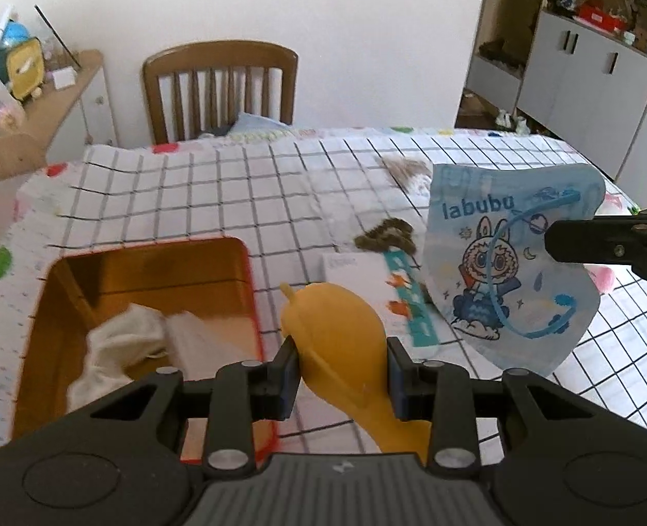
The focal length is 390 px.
* **checked tablecloth pixel:** (x=243, y=198)
* **camera range to point (x=154, y=84):** 94.4 cm
* **the white cloth at pixel (x=124, y=343) depth value:** 25.2 cm
